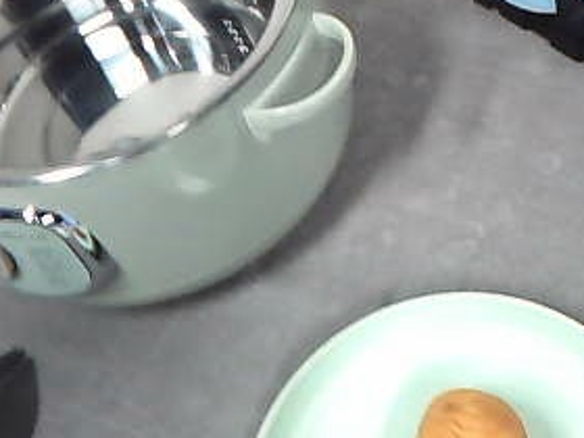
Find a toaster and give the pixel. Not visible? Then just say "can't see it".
can't see it
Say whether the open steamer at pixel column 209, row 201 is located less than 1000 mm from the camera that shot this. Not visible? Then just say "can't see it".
Yes
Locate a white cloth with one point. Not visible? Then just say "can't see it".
can't see it
